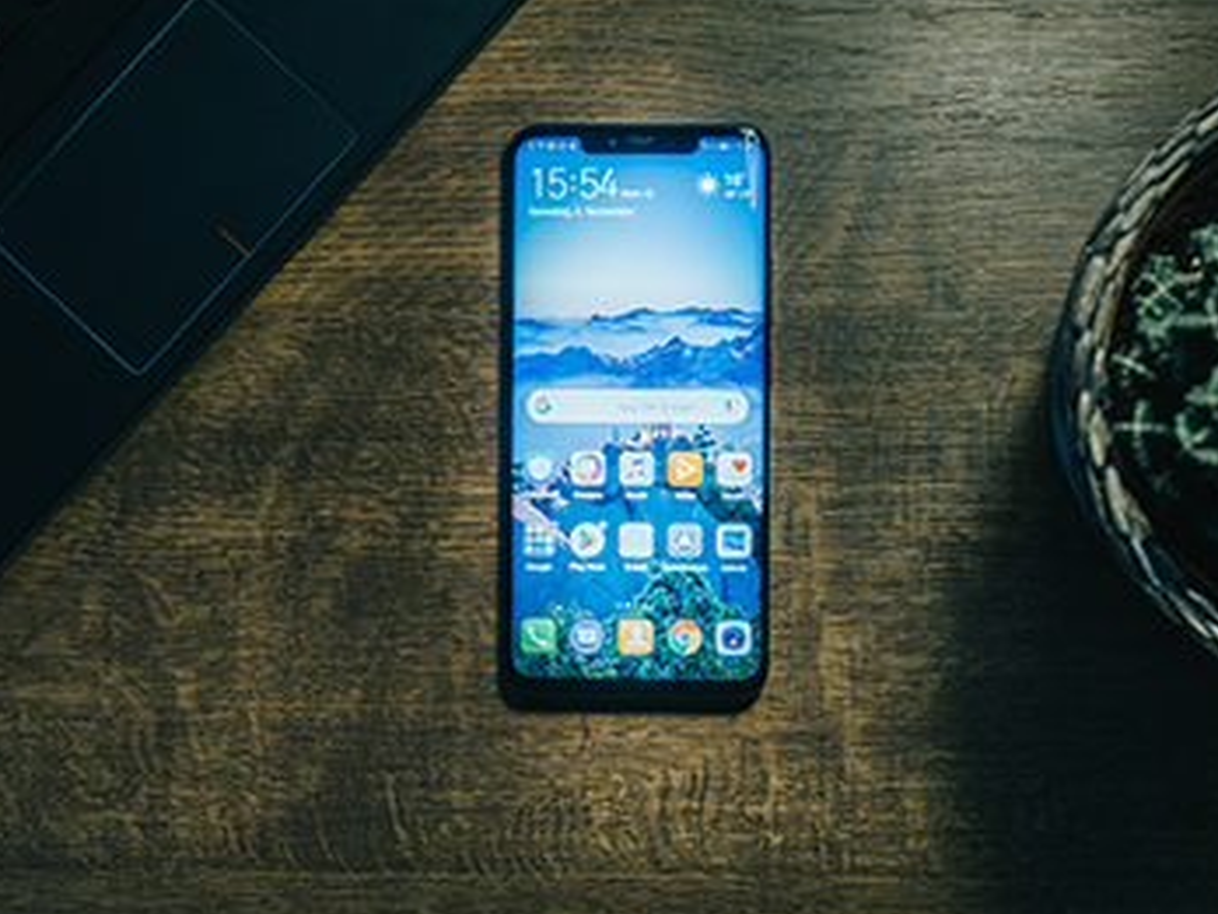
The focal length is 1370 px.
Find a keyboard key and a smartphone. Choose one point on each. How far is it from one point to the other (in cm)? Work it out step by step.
Keyboard key: pixel (40, 64), depth ≈ 36.9 cm
Smartphone: pixel (638, 414), depth ≈ 38.0 cm
Offset in the image plane ≈ 18.7 cm
Depth offset = 38.0 - 36.9 = 1.1 cm
Distance = √(offset in the image plane² + depth offset²) = √(18.7² + 1.1²) = 18.7 cm
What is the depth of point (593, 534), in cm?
37.7
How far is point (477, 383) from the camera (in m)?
0.38
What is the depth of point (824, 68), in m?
0.38
